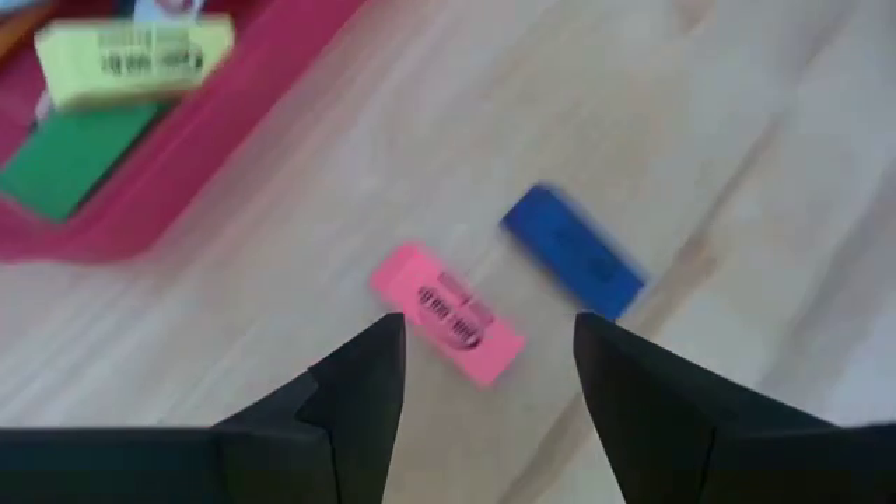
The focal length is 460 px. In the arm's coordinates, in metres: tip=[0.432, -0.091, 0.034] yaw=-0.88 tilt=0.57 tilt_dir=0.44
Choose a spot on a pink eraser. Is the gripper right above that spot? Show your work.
Pink eraser: pixel (447, 314)
Spot straight below the gripper: (468, 337)
Offset right in the image ≈ -0.006 m
Offset up in the image ≈ 0.007 m
Image right, in the arm's axes = (cos(yaw), sin(yaw)) = (cos(-0.88), sin(-0.88)) = (0.637, -0.771)
Image up, in the arm's axes = (-sin(yaw), cos(yaw)) = (0.771, 0.637)
Move = offset right * image right + offset up * image up = -0.006 * (0.637, -0.771) + 0.007 * (0.771, 0.637) = (0.002, 0.009) m
Goal = tip + move = (0.432, -0.091) + (0.002, 0.009) = (0.434, -0.082) m
Length of the move = sqrt(0.002^2 + 0.009^2) = 0.009 m
Lined up (within 0.02 m)? 0.009 < 0.02, so yes
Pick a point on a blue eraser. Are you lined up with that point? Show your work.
Blue eraser: pixel (573, 252)
Spot straight below the gripper: (468, 337)
Offset right in the image ≈ 0.035 m
Offset up in the image ≈ 0.027 m
Image right, in the arm's axes = (cos(yaw), sin(yaw)) = (cos(-0.88), sin(-0.88)) = (0.637, -0.771)
Image up, in the arm's axes = (-sin(yaw), cos(yaw)) = (0.771, 0.637)
Move = offset right * image right + offset up * image up = 0.035 * (0.637, -0.771) + 0.027 * (0.771, 0.637) = (0.043, -0.010) m
Goal = tip + move = (0.432, -0.091) + (0.043, -0.010) = (0.475, -0.101) m
Length of the move = sqrt(0.043^2 + (-0.010)^2) = 0.044 m
Lined up (within 0.02 m)? 0.044 >= 0.02, so no
